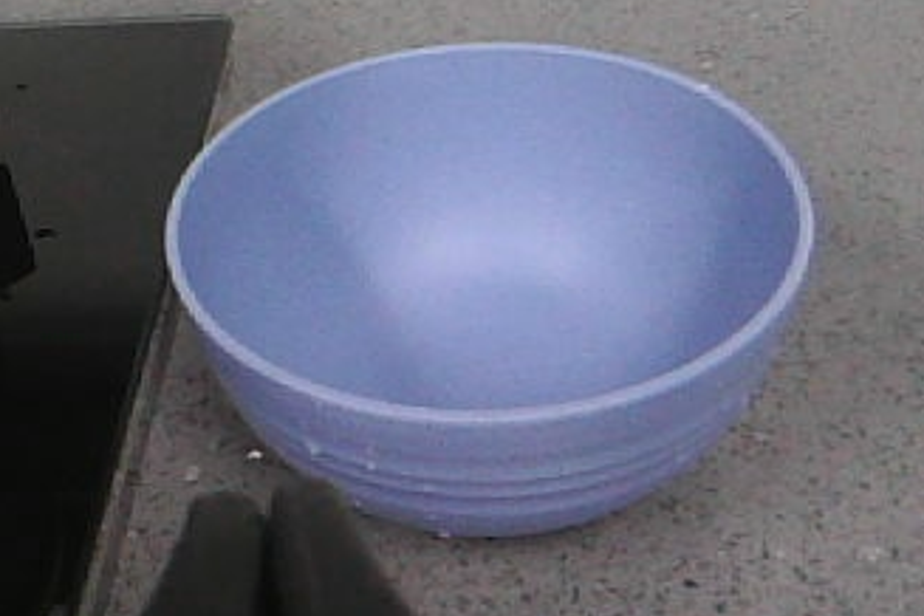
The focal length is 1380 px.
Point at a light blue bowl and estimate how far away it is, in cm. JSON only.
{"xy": [487, 283], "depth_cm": 39.7}
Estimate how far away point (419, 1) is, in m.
0.565
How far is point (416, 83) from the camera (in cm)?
39.2
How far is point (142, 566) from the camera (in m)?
0.344
